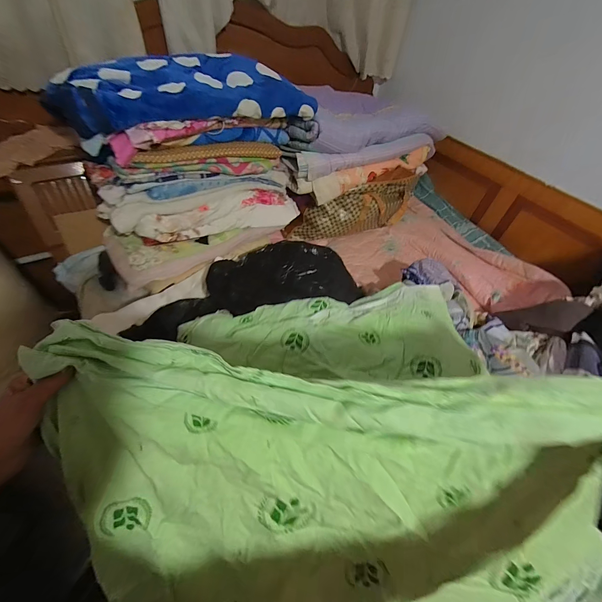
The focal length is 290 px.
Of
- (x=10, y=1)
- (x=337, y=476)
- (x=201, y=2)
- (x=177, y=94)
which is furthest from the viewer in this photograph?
(x=201, y=2)

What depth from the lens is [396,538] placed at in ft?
1.267

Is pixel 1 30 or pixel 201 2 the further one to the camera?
pixel 201 2

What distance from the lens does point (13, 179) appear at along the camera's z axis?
3.326 ft

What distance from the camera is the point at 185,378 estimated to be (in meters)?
0.300

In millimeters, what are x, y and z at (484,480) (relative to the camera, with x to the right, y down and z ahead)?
(221, 214, 356)

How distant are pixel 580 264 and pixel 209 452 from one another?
5.680 ft

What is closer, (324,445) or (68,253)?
(324,445)

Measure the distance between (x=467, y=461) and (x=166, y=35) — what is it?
62.99 inches

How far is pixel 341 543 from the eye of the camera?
0.404 meters

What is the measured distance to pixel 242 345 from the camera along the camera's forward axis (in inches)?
29.70

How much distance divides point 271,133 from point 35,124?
0.899 m

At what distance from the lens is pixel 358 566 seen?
410mm

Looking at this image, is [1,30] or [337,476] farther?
[1,30]

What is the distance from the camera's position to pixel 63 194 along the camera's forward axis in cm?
110.1

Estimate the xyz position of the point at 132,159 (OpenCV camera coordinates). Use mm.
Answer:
(-445, -377, 753)

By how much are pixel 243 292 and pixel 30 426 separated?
639 millimetres

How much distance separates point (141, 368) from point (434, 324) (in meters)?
0.730

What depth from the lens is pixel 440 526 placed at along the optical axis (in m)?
0.374

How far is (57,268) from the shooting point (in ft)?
3.727

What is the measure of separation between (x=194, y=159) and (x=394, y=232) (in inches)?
43.60

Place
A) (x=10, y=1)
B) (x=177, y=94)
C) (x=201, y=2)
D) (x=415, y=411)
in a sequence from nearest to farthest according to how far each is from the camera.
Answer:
1. (x=415, y=411)
2. (x=177, y=94)
3. (x=10, y=1)
4. (x=201, y=2)

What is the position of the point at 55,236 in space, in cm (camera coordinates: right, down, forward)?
(-95.2, -25.4, 112.3)
